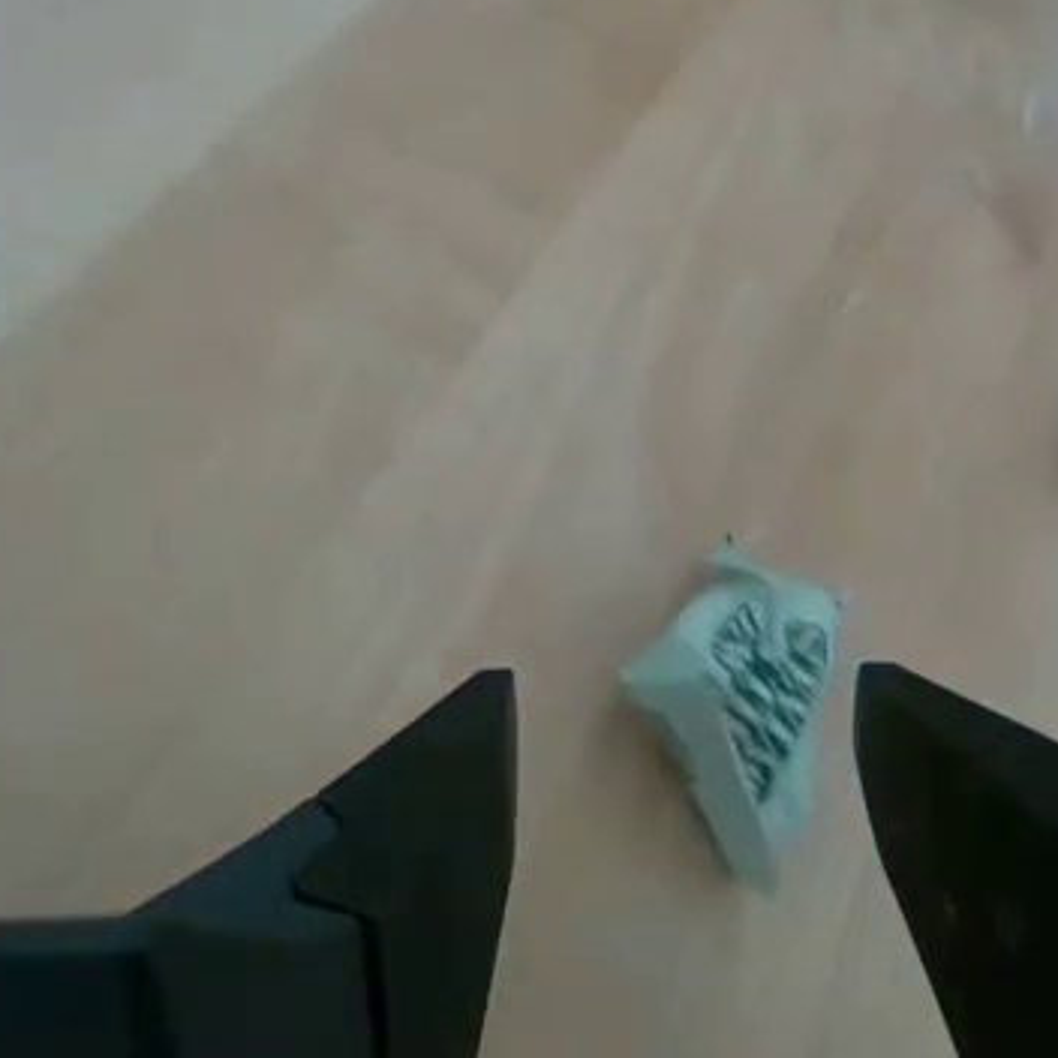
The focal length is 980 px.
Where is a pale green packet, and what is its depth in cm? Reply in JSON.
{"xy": [725, 680], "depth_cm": 12.9}
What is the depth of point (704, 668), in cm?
12.7
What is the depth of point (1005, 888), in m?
0.075
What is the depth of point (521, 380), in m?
0.152
